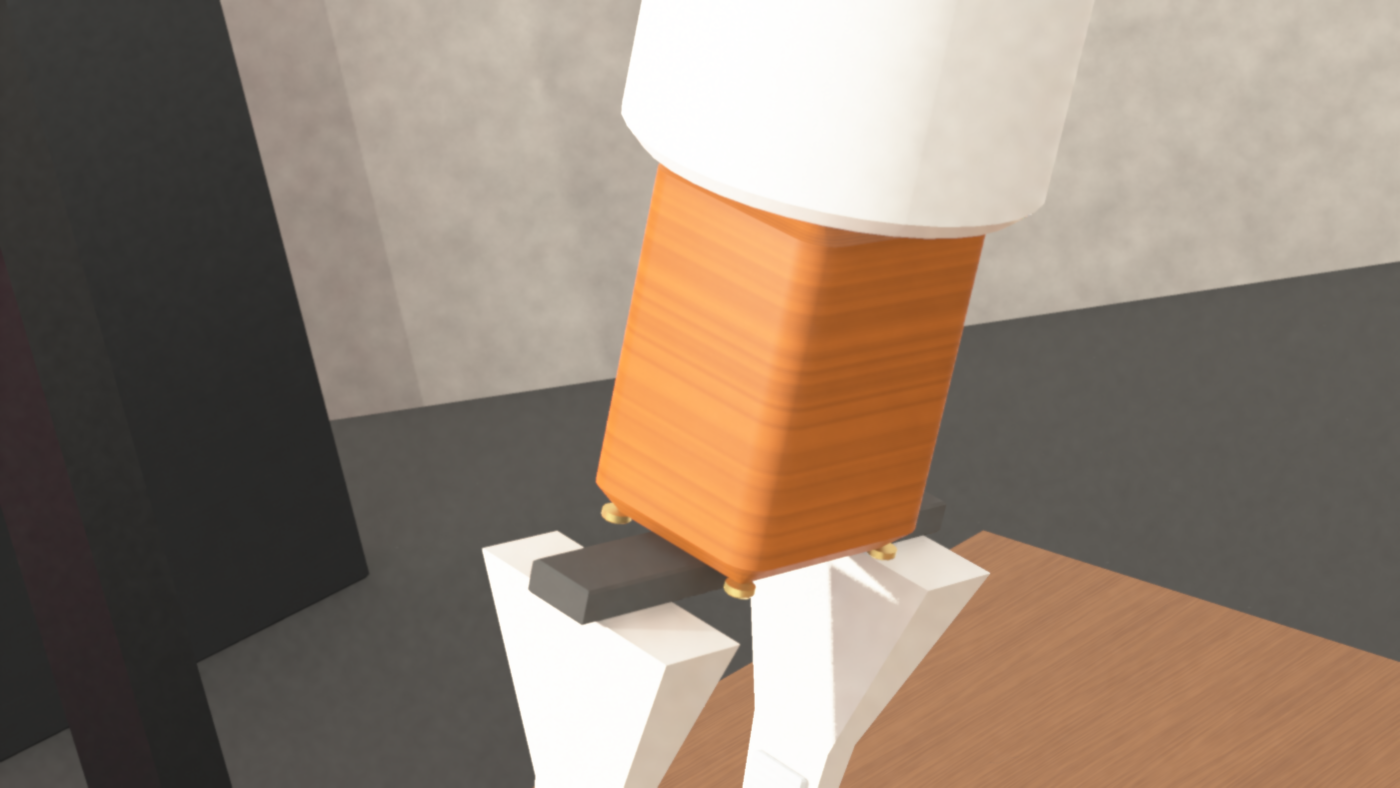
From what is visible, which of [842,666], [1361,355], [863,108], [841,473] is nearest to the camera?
[863,108]

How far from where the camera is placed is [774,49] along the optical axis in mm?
438

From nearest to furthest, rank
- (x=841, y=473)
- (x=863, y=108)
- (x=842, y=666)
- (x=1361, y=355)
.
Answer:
(x=863, y=108) → (x=841, y=473) → (x=842, y=666) → (x=1361, y=355)

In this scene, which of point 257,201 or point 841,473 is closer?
point 841,473

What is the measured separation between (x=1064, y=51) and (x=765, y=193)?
49 mm

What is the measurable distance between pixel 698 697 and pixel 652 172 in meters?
3.173

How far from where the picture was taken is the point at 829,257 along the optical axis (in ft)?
1.489

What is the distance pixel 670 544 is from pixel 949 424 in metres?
2.949

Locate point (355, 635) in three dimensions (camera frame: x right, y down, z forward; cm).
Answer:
(-36.3, 25.4, 321.6)

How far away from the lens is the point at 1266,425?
10.700ft

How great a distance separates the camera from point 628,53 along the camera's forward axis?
3.576m

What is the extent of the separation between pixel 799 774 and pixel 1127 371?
2.970 m

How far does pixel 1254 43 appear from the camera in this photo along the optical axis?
3515 mm

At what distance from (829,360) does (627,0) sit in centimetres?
312.2

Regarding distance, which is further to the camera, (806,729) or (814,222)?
(806,729)

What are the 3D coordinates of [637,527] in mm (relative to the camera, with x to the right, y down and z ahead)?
(-68, 145, 3329)

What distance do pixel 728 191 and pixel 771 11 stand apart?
0.028 metres

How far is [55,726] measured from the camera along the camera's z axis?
313.0 cm

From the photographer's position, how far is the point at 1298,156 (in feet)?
11.696

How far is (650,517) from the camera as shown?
483mm

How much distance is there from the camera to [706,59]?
1.459 feet

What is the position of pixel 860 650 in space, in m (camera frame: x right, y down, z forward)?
(0.027, 0.043, 0.517)
